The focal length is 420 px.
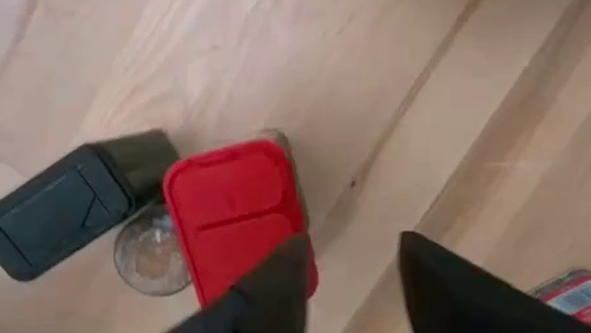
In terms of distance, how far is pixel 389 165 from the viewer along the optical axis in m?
0.234

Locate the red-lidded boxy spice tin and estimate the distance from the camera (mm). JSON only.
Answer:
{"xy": [237, 212], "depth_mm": 154}

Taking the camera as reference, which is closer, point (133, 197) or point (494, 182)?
point (133, 197)

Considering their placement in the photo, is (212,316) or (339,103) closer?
(212,316)

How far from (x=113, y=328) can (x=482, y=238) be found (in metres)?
0.222

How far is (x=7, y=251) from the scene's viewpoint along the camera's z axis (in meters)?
0.154

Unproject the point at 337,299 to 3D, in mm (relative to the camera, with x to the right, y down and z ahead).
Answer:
(25, 79, 245)

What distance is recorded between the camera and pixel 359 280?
0.244 m

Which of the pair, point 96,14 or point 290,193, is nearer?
point 290,193

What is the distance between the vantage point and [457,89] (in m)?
0.229

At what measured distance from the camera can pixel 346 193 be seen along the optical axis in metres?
0.236

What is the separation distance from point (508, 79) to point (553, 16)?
0.041 meters

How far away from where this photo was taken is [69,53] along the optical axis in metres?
0.222

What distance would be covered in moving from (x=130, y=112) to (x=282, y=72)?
0.274 feet

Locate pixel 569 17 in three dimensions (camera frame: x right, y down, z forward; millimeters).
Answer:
(149, -81, 225)

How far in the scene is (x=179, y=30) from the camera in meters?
0.222

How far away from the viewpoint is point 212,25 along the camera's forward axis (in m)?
0.222

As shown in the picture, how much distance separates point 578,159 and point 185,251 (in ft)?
0.728
